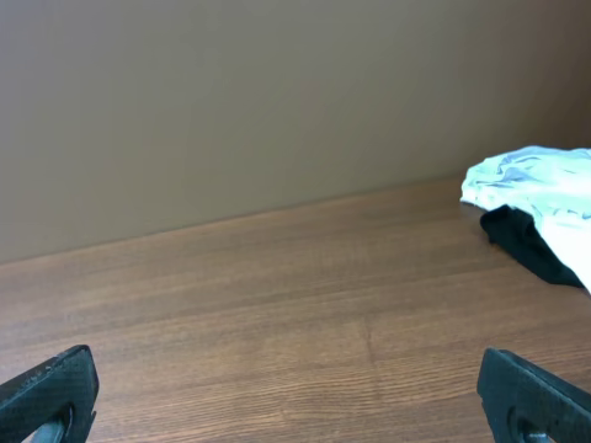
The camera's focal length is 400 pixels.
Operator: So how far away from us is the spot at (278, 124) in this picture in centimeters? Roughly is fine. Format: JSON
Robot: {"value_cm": 57}
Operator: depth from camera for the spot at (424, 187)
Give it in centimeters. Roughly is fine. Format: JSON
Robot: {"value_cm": 61}
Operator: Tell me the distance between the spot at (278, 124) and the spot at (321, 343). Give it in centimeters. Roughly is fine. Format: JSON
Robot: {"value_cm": 33}
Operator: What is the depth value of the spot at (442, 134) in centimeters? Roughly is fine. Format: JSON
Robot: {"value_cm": 60}
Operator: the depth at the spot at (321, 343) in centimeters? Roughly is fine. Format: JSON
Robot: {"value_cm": 36}
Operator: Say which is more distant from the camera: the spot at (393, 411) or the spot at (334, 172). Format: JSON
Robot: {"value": "spot at (334, 172)"}
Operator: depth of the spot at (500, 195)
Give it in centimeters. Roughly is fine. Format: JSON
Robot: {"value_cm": 50}
